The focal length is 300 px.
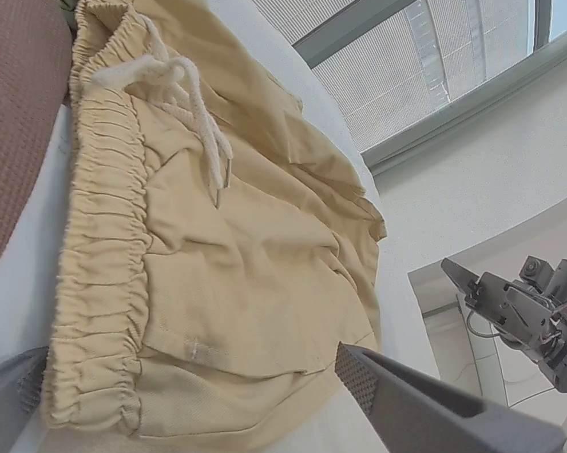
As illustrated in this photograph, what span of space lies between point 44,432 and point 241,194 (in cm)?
17.8

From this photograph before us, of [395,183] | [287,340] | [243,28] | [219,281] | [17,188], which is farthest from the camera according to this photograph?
[395,183]

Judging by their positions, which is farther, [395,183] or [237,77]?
[395,183]

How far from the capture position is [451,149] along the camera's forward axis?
6.609ft

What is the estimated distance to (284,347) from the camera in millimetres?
163

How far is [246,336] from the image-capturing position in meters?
0.135

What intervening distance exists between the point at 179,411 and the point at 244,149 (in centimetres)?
17.7

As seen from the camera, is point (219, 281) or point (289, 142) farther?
point (289, 142)

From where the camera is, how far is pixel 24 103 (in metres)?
0.064

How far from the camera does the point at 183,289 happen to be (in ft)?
0.342

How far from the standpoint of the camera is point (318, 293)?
26.4cm

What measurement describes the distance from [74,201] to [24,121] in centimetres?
3.1

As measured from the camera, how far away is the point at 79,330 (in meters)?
0.066

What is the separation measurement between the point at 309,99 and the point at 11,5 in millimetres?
765

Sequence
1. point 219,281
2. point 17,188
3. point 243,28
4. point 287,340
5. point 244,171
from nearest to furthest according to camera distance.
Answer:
point 17,188 < point 219,281 < point 287,340 < point 244,171 < point 243,28

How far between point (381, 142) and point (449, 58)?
0.715 metres

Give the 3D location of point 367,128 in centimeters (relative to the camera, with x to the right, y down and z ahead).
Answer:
(58.3, -64.5, 198.3)

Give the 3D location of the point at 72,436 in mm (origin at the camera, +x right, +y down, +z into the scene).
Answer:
(-60, 69, 66)

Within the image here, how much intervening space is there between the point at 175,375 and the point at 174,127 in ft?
0.360

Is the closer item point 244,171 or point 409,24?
point 244,171

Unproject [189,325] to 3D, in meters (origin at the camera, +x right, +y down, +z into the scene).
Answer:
(-0.032, 0.036, 0.100)

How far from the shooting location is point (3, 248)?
55 mm

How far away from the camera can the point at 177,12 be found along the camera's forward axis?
14.7 cm
